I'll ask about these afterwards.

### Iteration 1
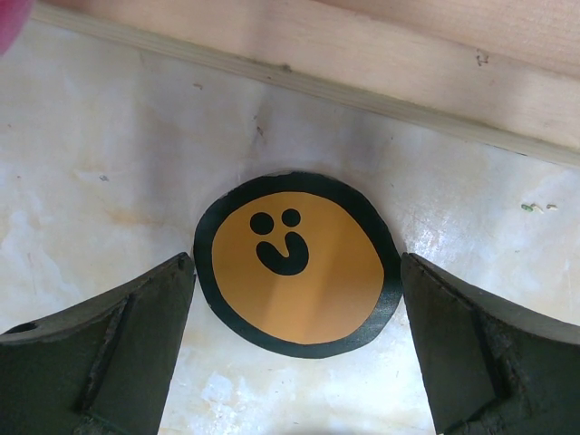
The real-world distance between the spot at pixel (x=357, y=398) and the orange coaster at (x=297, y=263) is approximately 0.076 m.
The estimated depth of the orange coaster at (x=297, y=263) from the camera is 0.150 m.

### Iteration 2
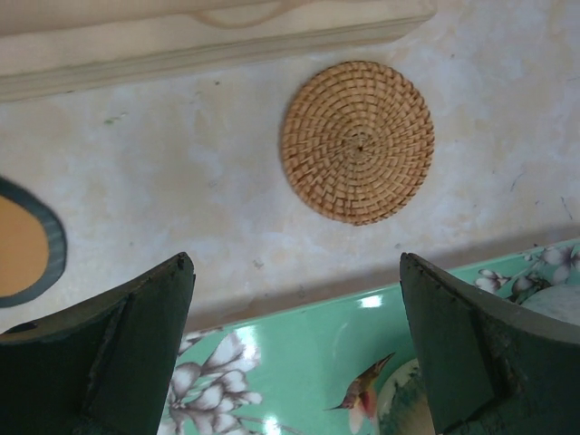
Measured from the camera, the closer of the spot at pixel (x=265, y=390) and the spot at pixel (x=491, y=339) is the spot at pixel (x=491, y=339).

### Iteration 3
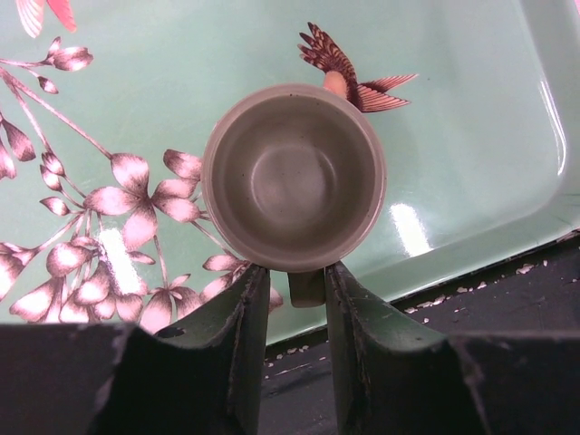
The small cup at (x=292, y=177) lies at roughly 0.139 m from the camera.
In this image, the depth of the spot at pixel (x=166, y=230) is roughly 0.180 m.

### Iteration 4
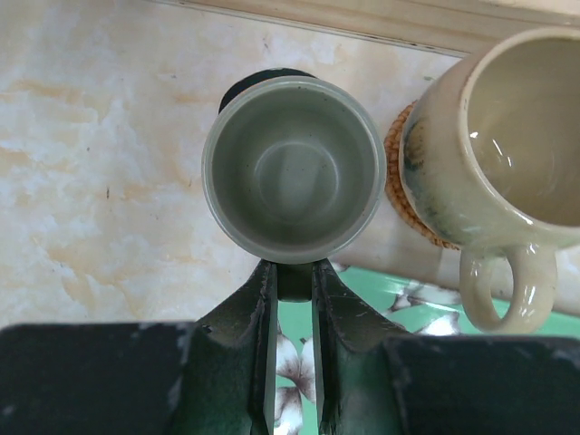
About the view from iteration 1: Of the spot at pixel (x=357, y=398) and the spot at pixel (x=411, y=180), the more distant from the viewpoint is the spot at pixel (x=357, y=398).
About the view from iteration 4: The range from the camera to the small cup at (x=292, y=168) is 0.139 m.
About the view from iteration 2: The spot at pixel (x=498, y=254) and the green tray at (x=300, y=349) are 0.174 m apart.
